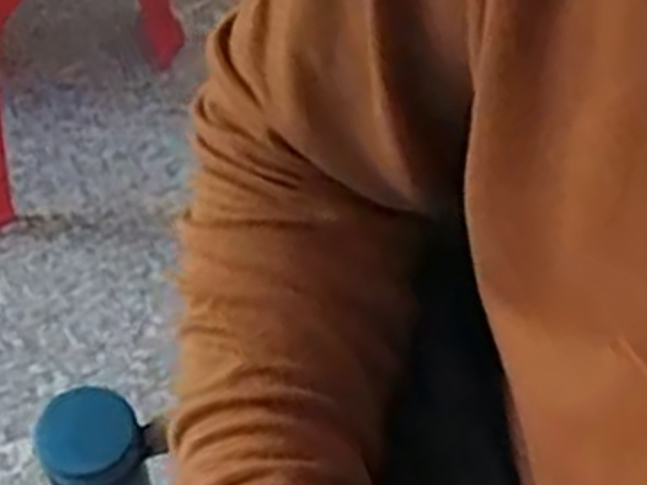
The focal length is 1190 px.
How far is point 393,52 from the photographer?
0.319m

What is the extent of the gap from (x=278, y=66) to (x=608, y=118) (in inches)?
4.95

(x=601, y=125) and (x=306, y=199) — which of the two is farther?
(x=306, y=199)

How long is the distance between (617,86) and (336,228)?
138 millimetres

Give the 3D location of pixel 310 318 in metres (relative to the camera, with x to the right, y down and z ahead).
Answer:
(-0.004, 0.024, 0.371)

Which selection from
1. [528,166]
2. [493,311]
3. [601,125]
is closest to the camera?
[601,125]

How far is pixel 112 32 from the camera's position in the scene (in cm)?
121.9

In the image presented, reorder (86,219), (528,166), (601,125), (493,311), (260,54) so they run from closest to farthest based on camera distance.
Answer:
(601,125), (528,166), (493,311), (260,54), (86,219)

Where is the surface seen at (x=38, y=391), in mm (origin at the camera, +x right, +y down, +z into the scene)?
(-238, 124, 981)

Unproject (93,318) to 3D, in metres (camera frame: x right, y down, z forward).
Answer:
(-0.200, 0.066, 1.024)

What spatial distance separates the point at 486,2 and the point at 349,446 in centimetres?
15.4

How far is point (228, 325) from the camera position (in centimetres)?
37.2

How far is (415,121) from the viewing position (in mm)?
340

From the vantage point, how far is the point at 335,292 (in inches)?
14.82

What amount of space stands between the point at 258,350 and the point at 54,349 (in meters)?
0.675

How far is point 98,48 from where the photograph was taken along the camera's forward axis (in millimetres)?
1200

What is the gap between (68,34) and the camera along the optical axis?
119.8 centimetres

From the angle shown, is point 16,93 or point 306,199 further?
point 16,93

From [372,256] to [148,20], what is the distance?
0.856 m

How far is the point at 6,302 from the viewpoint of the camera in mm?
1026

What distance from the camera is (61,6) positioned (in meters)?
1.209

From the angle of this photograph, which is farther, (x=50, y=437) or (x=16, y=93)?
(x=16, y=93)

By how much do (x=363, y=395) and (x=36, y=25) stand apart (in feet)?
2.968
